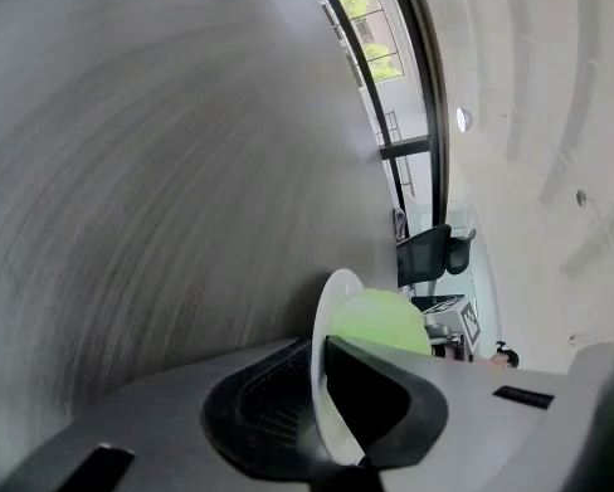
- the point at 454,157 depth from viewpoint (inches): 134.0
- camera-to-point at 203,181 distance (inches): 2.8
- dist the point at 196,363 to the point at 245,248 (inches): 2.2
